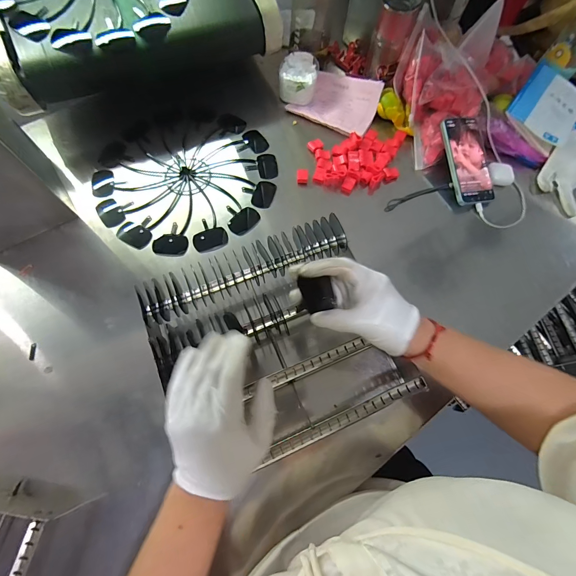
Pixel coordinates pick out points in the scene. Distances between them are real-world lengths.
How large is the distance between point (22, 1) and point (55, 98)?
0.142 metres

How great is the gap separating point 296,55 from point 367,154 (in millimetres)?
250

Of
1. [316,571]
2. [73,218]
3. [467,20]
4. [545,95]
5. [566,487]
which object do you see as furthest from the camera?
[467,20]

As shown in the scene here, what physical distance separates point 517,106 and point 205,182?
2.005 ft

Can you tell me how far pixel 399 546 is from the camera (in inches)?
8.70

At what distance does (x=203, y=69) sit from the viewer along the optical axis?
1.886 ft

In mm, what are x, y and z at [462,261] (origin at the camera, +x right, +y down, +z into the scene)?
(639, -97, 1114)

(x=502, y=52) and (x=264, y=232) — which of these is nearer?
(x=264, y=232)

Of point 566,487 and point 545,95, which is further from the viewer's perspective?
point 545,95

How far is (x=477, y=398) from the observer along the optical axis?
32.6 centimetres

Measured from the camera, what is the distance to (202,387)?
0.291 m

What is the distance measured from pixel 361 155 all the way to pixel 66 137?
1.828 ft

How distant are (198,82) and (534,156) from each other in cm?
66.0

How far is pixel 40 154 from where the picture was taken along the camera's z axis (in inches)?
20.70

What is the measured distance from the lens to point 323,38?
642mm

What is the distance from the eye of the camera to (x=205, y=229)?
1.742 feet

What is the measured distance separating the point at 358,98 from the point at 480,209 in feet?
1.092

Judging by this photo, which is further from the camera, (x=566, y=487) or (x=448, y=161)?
(x=448, y=161)

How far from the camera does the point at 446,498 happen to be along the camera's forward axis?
24.5 centimetres

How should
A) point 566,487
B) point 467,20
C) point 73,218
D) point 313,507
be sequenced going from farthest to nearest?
point 467,20 > point 73,218 > point 313,507 > point 566,487

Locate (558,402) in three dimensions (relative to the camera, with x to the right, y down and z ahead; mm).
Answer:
(266, 113, 300)

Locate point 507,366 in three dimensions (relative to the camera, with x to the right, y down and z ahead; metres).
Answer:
(0.220, 0.079, 0.306)

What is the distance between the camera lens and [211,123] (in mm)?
615
